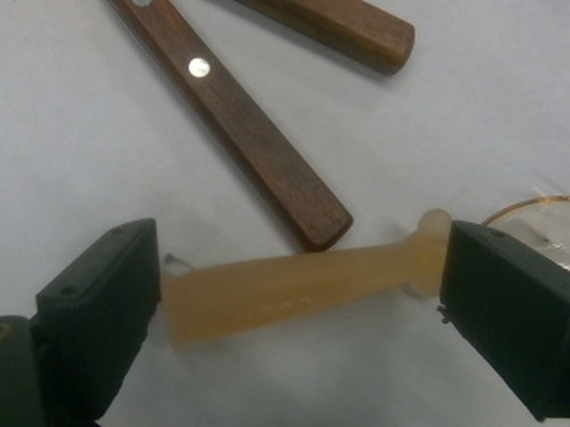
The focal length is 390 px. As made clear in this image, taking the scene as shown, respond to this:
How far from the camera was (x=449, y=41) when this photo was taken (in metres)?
0.136

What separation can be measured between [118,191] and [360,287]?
0.244 ft

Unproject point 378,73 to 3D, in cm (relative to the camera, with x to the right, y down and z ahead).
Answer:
(3.1, -4.6, 12.9)

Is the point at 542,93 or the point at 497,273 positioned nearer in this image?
the point at 497,273

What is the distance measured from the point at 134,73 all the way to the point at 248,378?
9.6cm

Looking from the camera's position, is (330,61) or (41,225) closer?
(41,225)

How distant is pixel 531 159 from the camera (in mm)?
134

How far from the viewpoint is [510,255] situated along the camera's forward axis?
7.7cm

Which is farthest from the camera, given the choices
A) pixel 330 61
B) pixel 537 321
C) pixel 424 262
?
pixel 330 61

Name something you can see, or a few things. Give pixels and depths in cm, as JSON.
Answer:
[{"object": "wooden-handled knife", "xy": [236, 114], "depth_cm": 10.9}, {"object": "pale translucent spoon", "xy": [307, 281], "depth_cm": 10.7}]

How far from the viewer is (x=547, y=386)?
69 mm

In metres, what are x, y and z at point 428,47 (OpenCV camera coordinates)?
(0.049, -0.057, 0.134)

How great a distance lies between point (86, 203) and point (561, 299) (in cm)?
11.1

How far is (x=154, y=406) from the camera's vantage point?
103 millimetres

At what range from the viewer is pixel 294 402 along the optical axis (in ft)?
0.361

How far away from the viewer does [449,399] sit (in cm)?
11.8

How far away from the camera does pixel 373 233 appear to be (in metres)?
0.121

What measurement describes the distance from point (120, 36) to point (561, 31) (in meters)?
0.153
